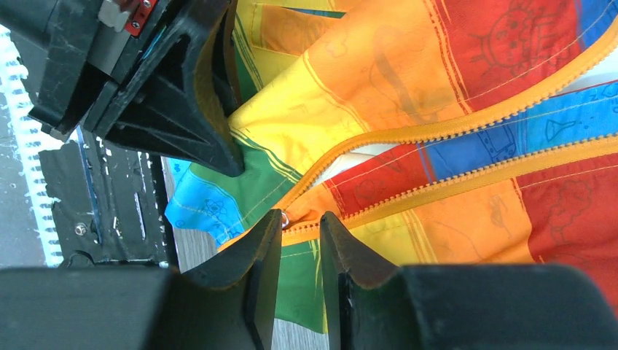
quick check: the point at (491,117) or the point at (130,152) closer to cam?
the point at (491,117)
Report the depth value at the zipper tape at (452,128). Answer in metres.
about 0.163 m
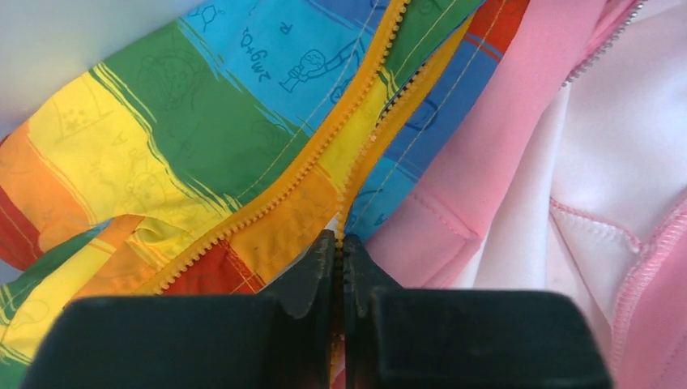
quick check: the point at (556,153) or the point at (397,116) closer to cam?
the point at (397,116)
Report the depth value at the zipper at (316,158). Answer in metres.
about 0.162 m
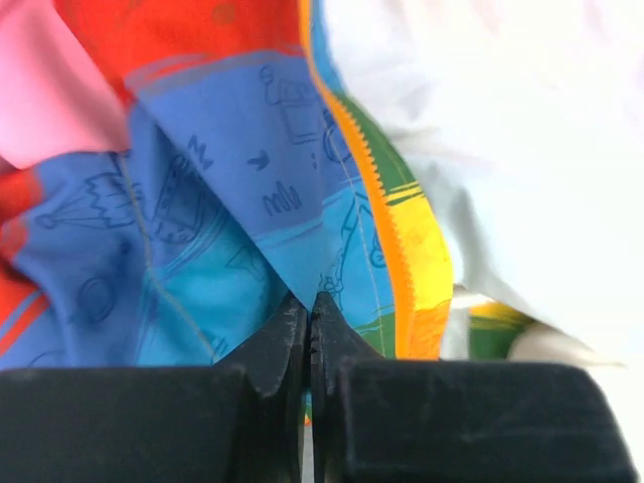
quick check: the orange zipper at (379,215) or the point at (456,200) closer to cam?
the orange zipper at (379,215)
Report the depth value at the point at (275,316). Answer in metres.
about 0.112 m
